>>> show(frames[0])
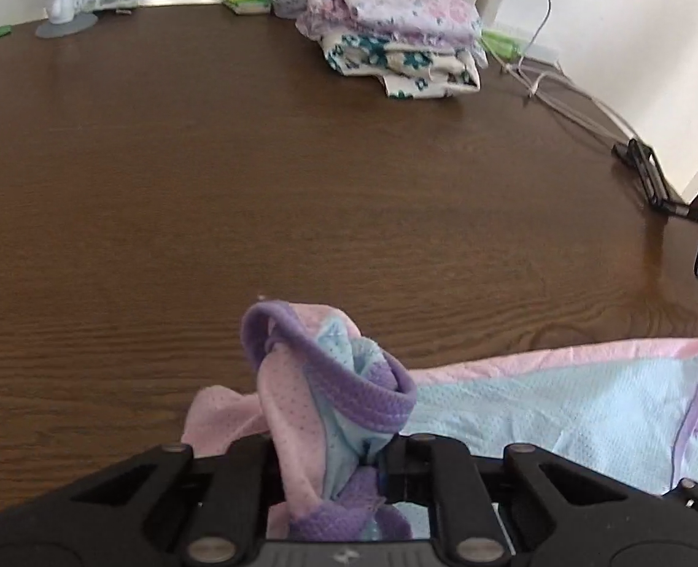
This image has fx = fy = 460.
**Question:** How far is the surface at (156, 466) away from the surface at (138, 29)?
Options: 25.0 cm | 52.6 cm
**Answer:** 52.6 cm

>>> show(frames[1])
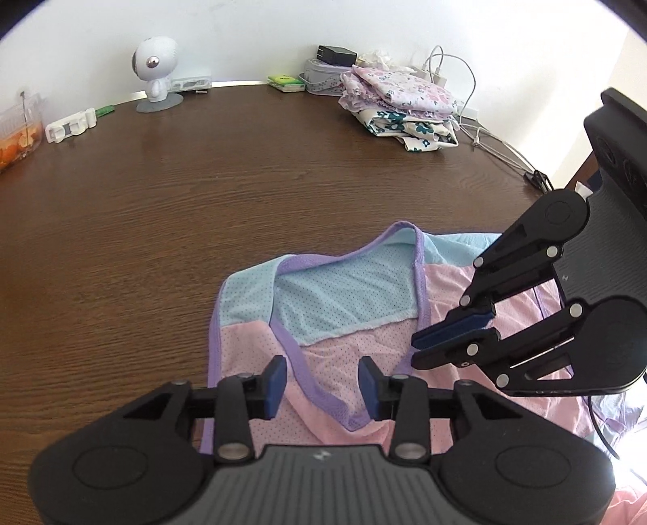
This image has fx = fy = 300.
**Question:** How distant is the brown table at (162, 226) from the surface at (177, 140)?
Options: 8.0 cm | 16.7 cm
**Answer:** 16.7 cm

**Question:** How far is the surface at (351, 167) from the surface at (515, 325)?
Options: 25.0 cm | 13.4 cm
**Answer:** 25.0 cm

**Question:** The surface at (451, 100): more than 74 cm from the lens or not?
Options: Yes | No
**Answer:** No

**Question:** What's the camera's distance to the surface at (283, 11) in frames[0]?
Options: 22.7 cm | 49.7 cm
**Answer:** 49.7 cm

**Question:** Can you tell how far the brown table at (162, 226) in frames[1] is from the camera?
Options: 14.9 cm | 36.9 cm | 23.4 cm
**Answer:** 23.4 cm

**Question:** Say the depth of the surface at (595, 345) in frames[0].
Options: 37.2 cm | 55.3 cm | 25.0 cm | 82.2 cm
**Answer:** 25.0 cm

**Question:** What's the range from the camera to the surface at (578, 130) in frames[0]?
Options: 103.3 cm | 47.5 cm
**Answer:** 47.5 cm

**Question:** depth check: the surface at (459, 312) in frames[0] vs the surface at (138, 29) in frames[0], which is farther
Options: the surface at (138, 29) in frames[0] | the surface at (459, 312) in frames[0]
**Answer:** the surface at (138, 29) in frames[0]

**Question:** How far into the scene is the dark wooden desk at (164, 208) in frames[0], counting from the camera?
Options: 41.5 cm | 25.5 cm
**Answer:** 25.5 cm

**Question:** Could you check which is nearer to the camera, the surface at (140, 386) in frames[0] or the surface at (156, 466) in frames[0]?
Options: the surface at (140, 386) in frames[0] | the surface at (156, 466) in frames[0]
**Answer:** the surface at (156, 466) in frames[0]

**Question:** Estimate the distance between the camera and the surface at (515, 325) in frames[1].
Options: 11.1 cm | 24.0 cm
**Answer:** 24.0 cm

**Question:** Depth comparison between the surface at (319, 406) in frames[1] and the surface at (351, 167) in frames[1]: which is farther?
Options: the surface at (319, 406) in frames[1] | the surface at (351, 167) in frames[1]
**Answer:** the surface at (351, 167) in frames[1]

